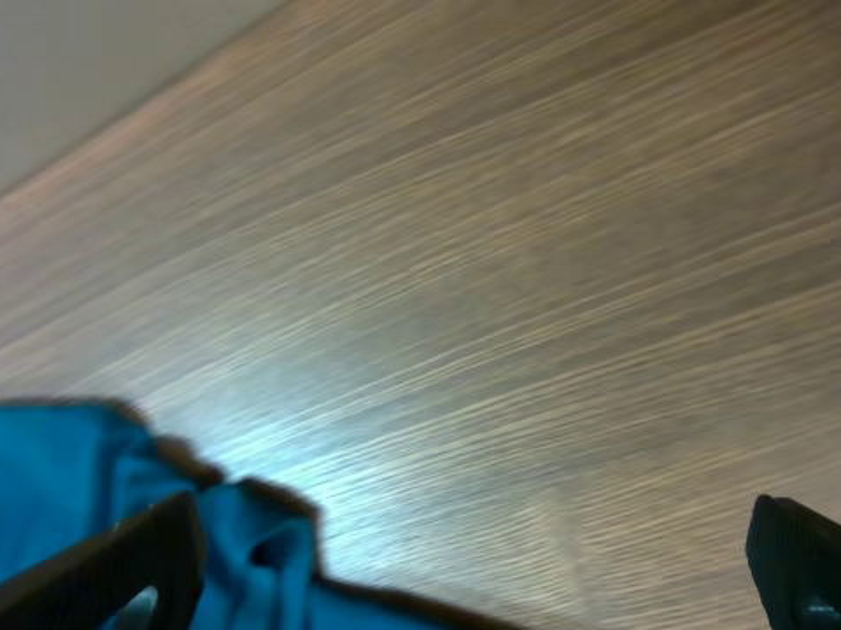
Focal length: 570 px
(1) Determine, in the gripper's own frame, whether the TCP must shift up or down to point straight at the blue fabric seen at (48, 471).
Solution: Down
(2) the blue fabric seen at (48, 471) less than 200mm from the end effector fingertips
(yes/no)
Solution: No
